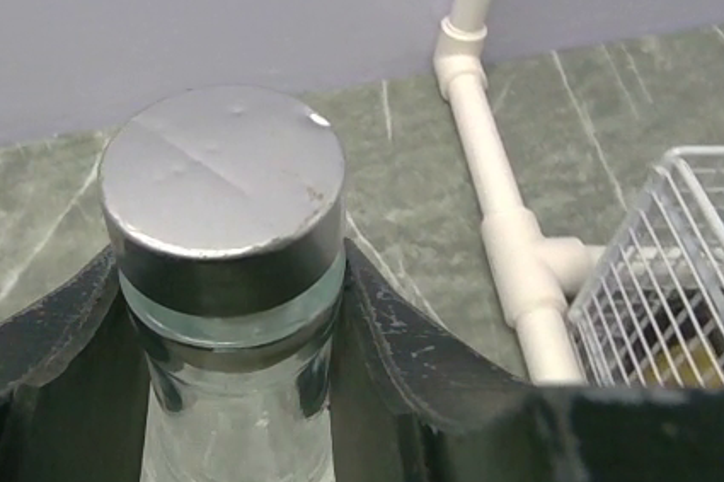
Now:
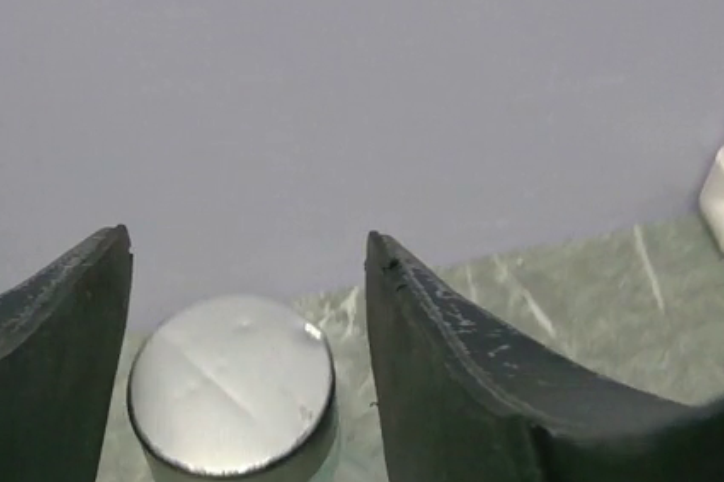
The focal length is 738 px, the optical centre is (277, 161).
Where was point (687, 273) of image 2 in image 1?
[415, 113]
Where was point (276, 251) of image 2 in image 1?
[81, 84]
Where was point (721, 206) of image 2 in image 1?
[442, 61]
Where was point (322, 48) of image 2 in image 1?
out of view
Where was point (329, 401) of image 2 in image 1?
moved
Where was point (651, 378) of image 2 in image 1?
[369, 183]
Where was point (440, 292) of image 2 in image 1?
on the gripper
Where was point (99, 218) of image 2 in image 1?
out of view
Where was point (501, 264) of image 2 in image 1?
hidden
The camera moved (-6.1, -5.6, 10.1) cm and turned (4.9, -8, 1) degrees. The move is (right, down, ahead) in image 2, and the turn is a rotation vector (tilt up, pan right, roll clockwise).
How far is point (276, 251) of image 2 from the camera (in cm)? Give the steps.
Match in image 1: (81, 84)
Lens distortion: small
Without the rotation = (81, 84) rotated by (-4.9, 8, -1) degrees = (188, 151)
Parallax in y = 151 − 251 = -100 px
Pixels from centre = 151 − 161 = -10 px
Depth = (focal length × move down − pixels from centre × move ahead) ÷ parallax = (738 × (-5.6) − (-10) × 10.1) ÷ (-100) = (-4132.8 − (-101)) ÷ (-100) = -4031.8 ÷ (-100) = 40.3 cm
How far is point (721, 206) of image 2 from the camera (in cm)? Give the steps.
Match in image 1: (442, 61)
Lens distortion: small
Without the rotation = (442, 61) rotated by (-4.9, 8, -1) degrees = (551, 118)
Parallax in x = 551 − 721 = -170 px
Pixels from centre = 551 − 277 = 274 px
Depth = (focal length × move right − pixels from centre × move ahead) ÷ parallax = (738 × (-6.1) − 274 × 10.1) ÷ (-170) = (-4501.8 − 2767.4) ÷ (-170) = -7269.2 ÷ (-170) = 42.8 cm
